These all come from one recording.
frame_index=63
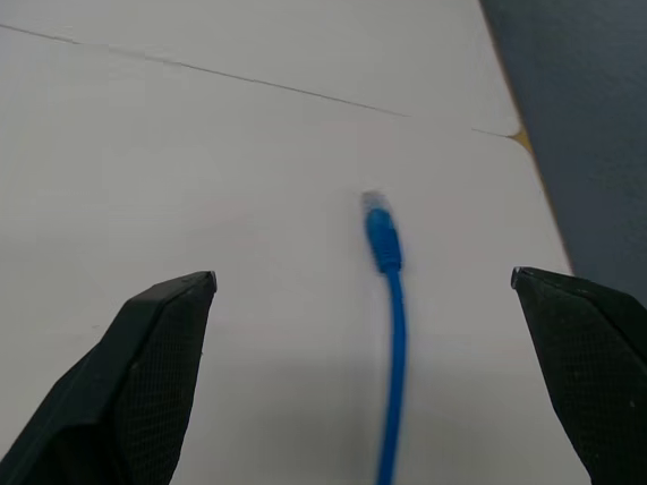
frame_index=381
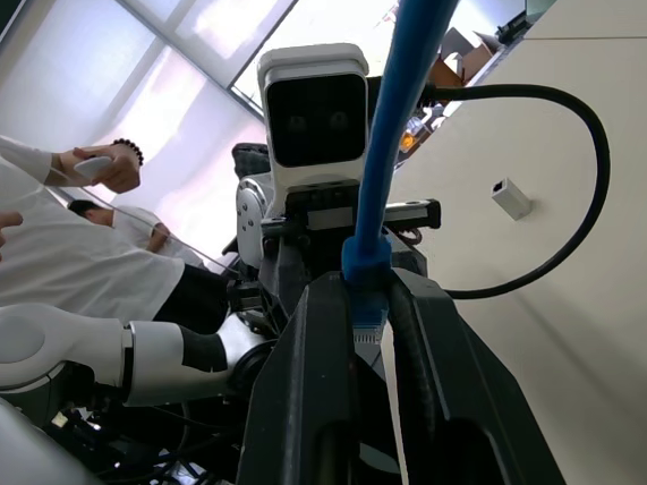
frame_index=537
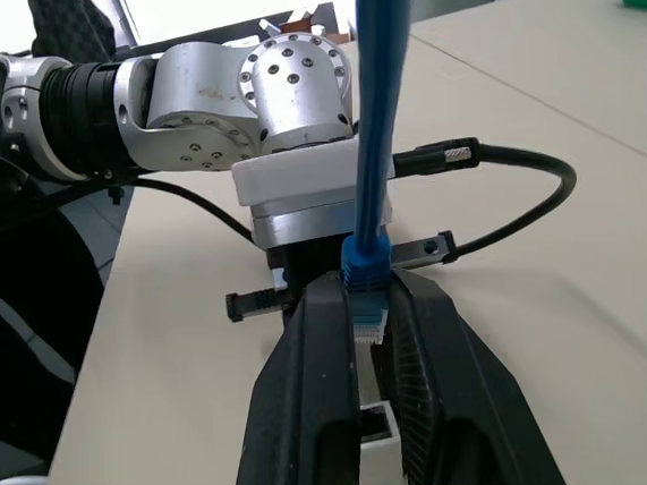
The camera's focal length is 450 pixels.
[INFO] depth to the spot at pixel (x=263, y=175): 15.3 centimetres
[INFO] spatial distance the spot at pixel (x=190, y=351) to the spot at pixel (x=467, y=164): 17.3 centimetres
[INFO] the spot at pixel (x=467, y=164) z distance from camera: 15.1 centimetres
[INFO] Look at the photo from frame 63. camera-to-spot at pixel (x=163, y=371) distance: 7.1 centimetres
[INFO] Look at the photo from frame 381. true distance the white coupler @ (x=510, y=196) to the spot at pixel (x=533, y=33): 40.6 centimetres
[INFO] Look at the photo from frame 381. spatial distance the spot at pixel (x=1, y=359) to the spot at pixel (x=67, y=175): 84.9 centimetres
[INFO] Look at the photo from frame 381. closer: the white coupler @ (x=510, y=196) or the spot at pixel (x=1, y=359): the spot at pixel (x=1, y=359)
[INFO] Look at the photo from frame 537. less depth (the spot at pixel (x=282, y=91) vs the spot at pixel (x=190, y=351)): the spot at pixel (x=282, y=91)
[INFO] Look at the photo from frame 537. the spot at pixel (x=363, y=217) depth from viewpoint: 8.2 centimetres
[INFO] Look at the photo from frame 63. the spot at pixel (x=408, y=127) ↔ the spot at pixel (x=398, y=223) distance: 8.7 centimetres
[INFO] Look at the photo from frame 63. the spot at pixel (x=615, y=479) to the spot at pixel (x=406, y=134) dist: 23.3 centimetres
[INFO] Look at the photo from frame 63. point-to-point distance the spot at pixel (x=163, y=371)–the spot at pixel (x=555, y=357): 7.1 centimetres
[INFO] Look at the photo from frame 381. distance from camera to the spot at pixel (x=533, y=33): 65.4 centimetres
